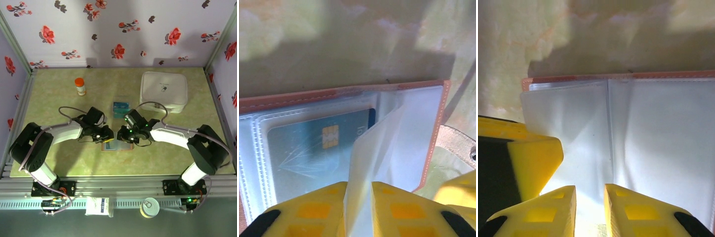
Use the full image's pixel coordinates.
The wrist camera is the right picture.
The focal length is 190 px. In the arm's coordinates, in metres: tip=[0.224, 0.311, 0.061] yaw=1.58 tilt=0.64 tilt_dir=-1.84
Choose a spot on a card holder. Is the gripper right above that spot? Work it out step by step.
Card holder: at (624, 76)
Going straight down, the gripper lands at: (623, 163)
Gap right in the image: about -0.003 m
Gap up in the image: about 0.053 m
Image right, in the arm's axes = (cos(yaw), sin(yaw)) = (cos(1.58), sin(1.58)) = (-0.009, 1.000)
Image up, in the arm's axes = (-sin(yaw), cos(yaw)) = (-1.000, -0.009)
Move = gap right * image right + gap up * image up = -0.003 * (-0.009, 1.000) + 0.053 * (-1.000, -0.009) = (-0.053, -0.003) m
Goal = tip + move = (0.224, 0.311) + (-0.053, -0.003) = (0.171, 0.308) m
Length of the move = sqrt((-0.053)^2 + (-0.003)^2) = 0.053 m
Lined up (within 0.02 m)? 0.053 >= 0.02, so no
